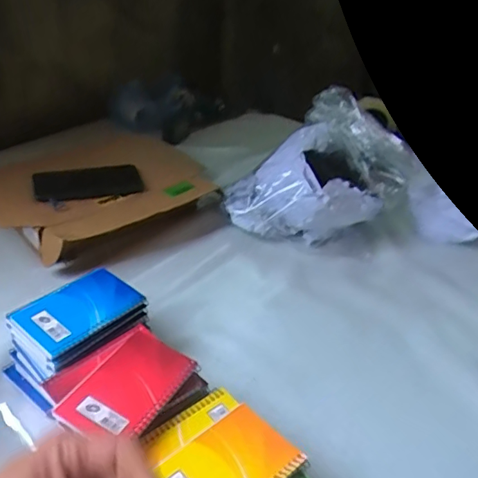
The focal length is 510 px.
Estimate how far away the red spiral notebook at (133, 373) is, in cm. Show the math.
Edge pixels: (80, 432), (169, 345)
Physical size ≈ 12.4 cm
Size in the image = √((169 - 80)² + (432 - 345)²) = 124 px
Depth = focal length × physical size / size in the image = 510 × 12.4 / 124 = 51.0 cm
